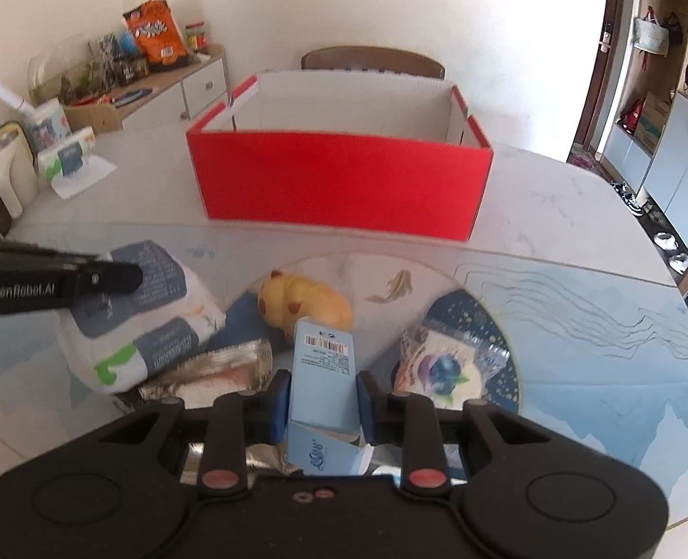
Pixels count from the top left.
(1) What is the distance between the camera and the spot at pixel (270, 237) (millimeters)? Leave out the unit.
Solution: 345
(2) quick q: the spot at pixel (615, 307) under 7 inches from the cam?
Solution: no
